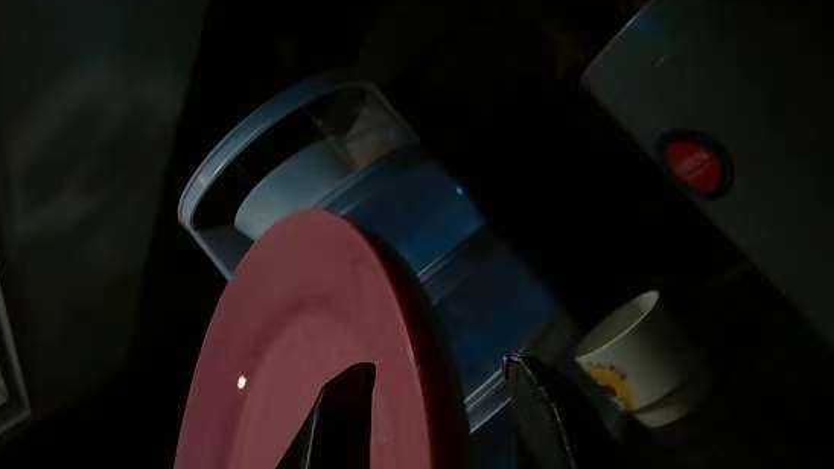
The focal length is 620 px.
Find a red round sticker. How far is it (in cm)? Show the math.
Position in the image: (694, 162)
Edges: (663, 146), (724, 180)
Size in the image = sqrt((724 - 663)^2 + (180 - 146)^2) = 70 px
True size: about 3.7 cm
Distance from the camera = focal length * true size / size in the image = 620 * 3.7 / 70 = 32.8 cm
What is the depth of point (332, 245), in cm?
19.1
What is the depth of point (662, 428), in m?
0.506
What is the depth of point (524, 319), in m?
0.584
